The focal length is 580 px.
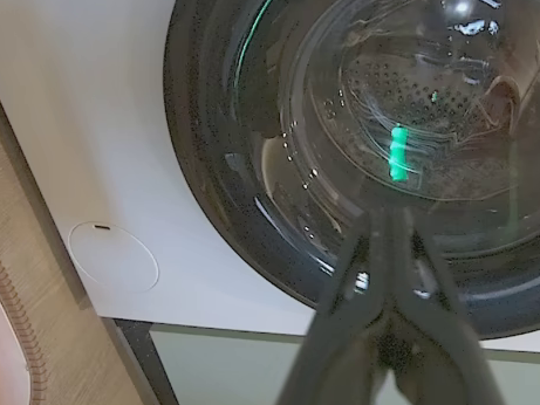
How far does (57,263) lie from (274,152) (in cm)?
37.5

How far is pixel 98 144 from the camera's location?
2.052 feet

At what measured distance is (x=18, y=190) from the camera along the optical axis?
2.334 feet

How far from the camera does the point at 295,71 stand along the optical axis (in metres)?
0.501

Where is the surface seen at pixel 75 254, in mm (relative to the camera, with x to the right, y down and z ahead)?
(-224, 59, 755)

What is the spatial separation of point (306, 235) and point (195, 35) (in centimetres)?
21.7

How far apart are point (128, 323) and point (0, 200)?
24.9 centimetres

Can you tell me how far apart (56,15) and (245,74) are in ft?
0.597

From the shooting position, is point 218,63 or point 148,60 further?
point 148,60

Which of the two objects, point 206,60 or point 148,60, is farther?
point 148,60

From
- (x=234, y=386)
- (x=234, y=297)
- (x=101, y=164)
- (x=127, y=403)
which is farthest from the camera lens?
(x=127, y=403)

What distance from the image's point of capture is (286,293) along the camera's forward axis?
2.030 feet

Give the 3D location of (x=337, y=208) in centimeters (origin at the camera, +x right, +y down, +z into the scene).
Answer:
(6.7, 0.7, 57.1)

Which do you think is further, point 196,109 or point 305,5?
point 196,109

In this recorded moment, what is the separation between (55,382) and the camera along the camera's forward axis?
806mm

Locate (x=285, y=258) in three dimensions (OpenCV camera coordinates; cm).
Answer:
(1.7, 5.5, 59.1)

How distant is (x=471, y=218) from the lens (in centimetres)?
54.9

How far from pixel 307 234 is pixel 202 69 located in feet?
0.619

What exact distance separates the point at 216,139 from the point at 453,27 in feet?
0.753

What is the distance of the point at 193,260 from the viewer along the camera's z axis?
2.267 feet

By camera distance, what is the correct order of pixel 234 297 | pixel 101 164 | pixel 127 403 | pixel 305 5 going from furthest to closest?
pixel 127 403 → pixel 234 297 → pixel 101 164 → pixel 305 5

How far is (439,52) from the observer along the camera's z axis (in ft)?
1.521

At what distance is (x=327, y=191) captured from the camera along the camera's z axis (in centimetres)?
56.6
